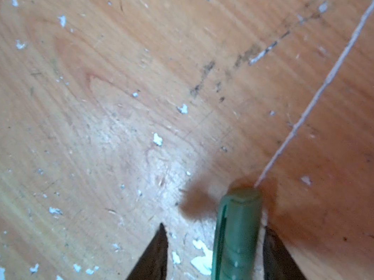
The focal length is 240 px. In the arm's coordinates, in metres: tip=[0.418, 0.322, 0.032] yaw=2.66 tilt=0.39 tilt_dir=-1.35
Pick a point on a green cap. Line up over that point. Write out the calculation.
Green cap: pixel (236, 254)
Going straight down, the gripper lands at: (215, 234)
Error right in the picture: about 0.009 m
Error up in the picture: about -0.003 m
Picture right, in the arm's axes = (cos(yaw), sin(yaw)) = (cos(2.66), sin(2.66)) = (-0.886, 0.463)
Picture up, in the arm's axes = (-sin(yaw), cos(yaw)) = (-0.463, -0.886)
Move = error right * picture right + error up * picture up = 0.009 * (-0.886, 0.463) + (-0.003) * (-0.463, -0.886) = (-0.007, 0.007) m
Goal = tip + move = (0.418, 0.322) + (-0.007, 0.007) = (0.411, 0.329) m
Length of the move = sqrt((-0.007)^2 + 0.007^2) = 0.010 m
Lined up already (within 0.02 m)? 0.010 < 0.02, so yes
